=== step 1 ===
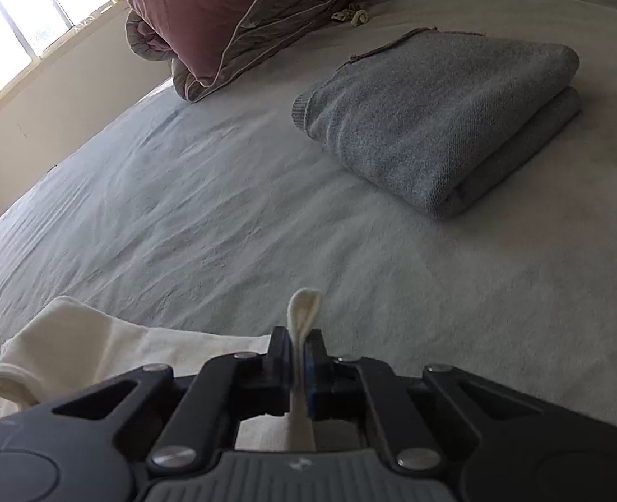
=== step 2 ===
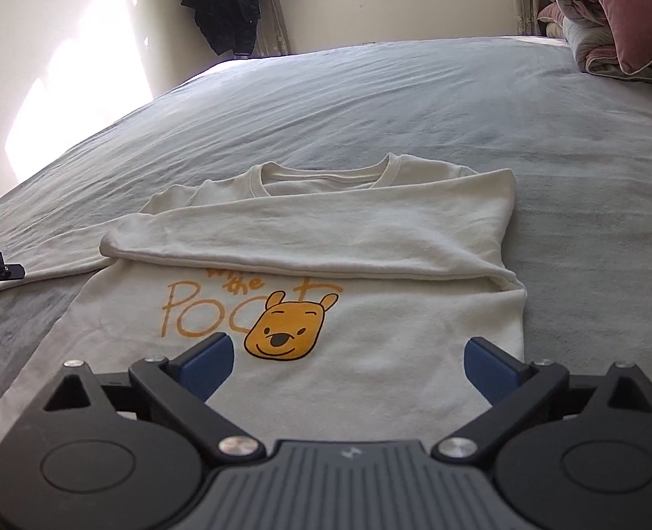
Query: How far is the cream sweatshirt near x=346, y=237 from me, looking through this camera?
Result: Approximately 0.268 meters.
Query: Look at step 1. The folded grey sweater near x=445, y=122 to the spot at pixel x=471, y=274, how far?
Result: They're about 0.090 meters apart.
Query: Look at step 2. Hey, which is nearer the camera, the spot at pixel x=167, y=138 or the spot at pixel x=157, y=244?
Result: The spot at pixel x=157, y=244.
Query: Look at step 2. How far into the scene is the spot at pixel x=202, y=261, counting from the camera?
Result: I'd estimate 0.279 meters.
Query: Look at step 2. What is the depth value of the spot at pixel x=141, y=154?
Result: Depth: 0.646 meters.
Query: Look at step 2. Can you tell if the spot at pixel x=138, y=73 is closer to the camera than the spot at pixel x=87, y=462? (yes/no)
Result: No.
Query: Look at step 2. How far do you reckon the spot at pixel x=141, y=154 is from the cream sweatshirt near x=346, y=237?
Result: I get 0.567 meters.
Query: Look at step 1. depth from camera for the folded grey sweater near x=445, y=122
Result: I'd say 0.224 meters.
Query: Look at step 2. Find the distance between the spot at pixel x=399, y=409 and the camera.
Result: About 0.158 meters from the camera.
